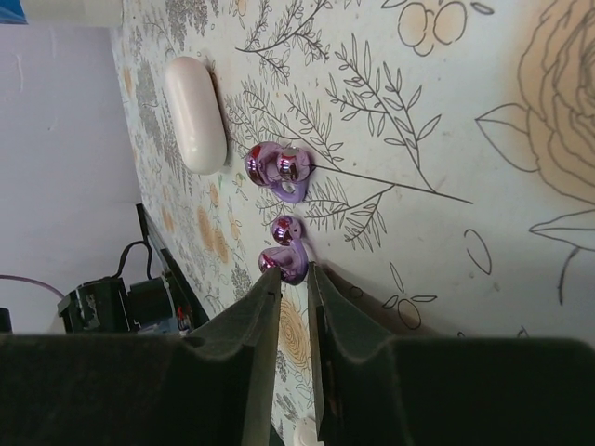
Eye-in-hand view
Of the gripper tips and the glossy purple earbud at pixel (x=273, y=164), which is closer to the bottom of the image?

The gripper tips are closer to the bottom edge than the glossy purple earbud at pixel (x=273, y=164).

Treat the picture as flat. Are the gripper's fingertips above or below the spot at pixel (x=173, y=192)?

In the picture, the gripper's fingertips are below the spot at pixel (x=173, y=192).

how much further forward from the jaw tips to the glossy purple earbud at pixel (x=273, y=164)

About 2.8 cm, forward only.

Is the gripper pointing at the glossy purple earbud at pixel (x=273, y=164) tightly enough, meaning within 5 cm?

Yes

